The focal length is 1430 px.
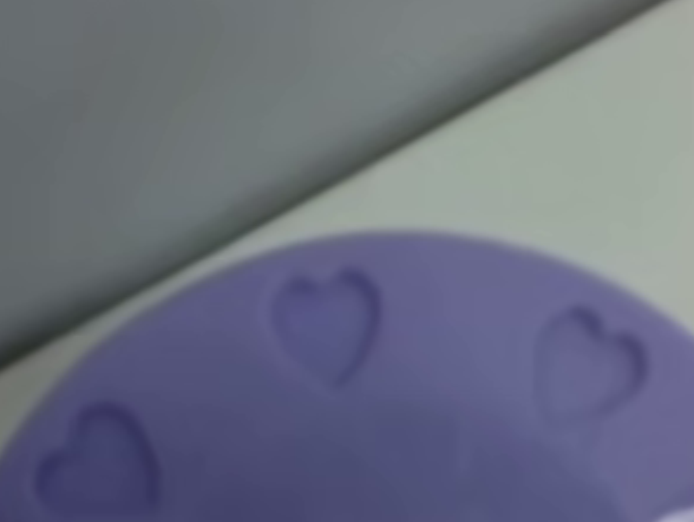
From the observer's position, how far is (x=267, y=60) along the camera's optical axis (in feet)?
0.55

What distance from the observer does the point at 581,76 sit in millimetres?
184

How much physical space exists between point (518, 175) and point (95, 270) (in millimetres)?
54

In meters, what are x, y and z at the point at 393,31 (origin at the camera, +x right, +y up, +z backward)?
(0.006, 0.029, -0.177)

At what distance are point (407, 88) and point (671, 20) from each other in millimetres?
36

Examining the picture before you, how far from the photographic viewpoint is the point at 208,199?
18.4cm

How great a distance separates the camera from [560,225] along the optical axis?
17.6 cm

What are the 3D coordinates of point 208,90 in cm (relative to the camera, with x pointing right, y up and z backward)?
(-1.6, 2.0, -16.5)

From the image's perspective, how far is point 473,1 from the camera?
182mm

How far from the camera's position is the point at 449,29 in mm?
184

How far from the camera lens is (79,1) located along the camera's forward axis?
13.9 cm

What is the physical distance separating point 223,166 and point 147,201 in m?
0.01

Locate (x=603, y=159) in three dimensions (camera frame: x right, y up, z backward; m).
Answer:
(0.032, 0.013, -0.179)

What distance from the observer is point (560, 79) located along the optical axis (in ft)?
0.60

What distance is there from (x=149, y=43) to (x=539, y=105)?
0.181 ft

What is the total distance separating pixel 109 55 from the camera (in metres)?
0.15

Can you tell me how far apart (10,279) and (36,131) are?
2.7cm

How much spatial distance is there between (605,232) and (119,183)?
5.9 centimetres
